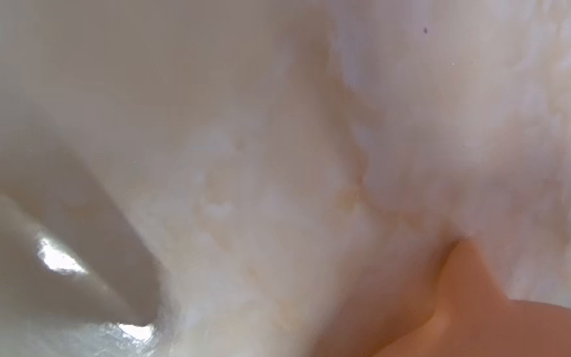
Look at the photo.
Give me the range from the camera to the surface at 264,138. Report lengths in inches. 3.8 in
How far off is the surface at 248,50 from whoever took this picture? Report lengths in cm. 8.5 cm
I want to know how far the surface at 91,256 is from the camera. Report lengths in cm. 8.9 cm
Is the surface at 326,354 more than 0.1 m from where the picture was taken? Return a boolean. True
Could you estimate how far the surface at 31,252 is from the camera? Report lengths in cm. 8.3 cm
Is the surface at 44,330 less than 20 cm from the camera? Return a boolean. True
